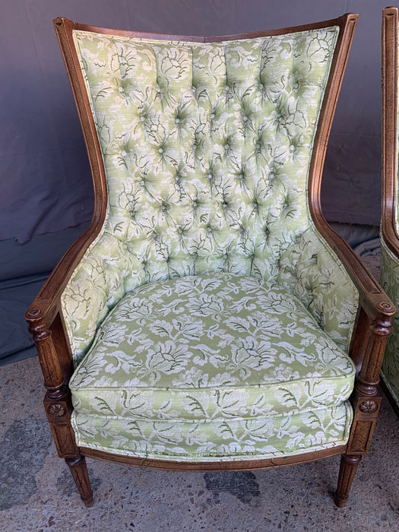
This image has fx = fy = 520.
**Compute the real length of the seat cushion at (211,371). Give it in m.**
0.563 m

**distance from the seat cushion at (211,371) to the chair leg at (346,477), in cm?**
39.9 cm

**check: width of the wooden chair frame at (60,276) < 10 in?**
no

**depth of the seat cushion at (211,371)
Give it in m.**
1.035 m

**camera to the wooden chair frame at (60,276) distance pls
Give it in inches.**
42.9 in

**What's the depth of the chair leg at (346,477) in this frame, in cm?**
113.3 cm

